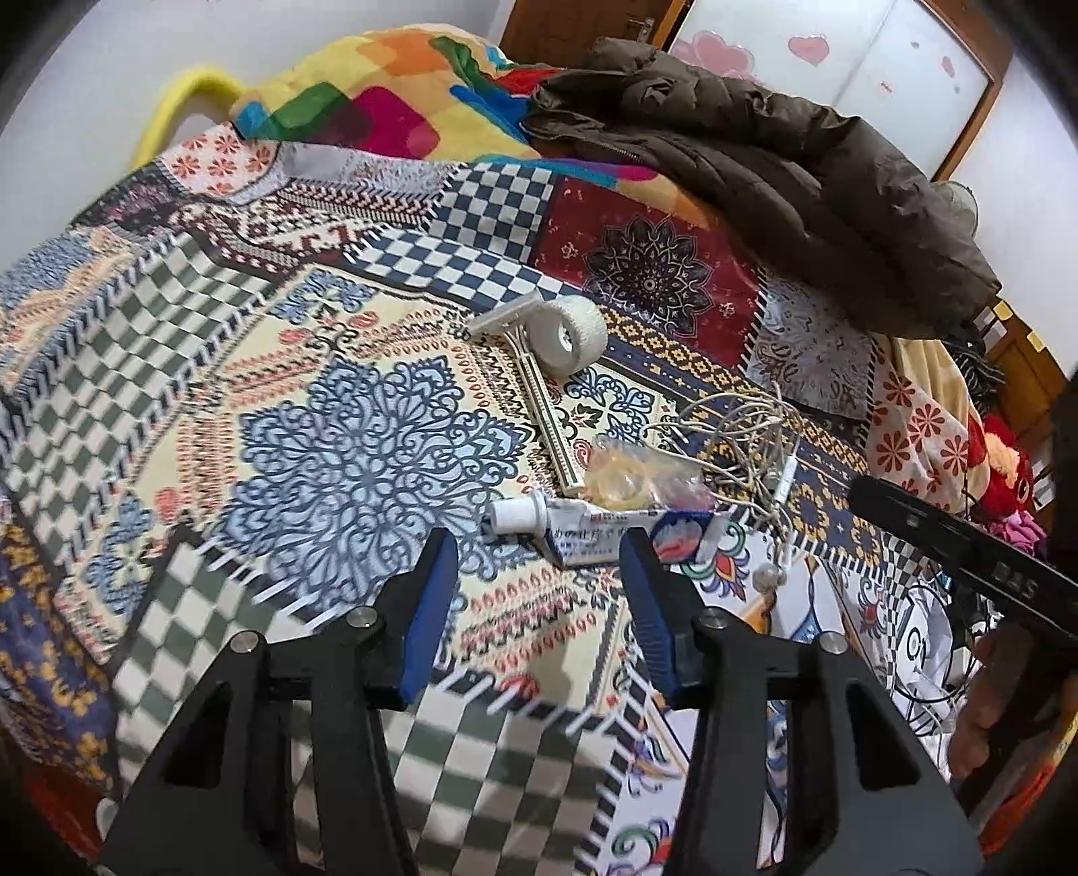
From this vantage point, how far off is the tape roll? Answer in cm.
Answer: 19.1
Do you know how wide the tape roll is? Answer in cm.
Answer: 3.9
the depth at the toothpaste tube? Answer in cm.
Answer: 15.8
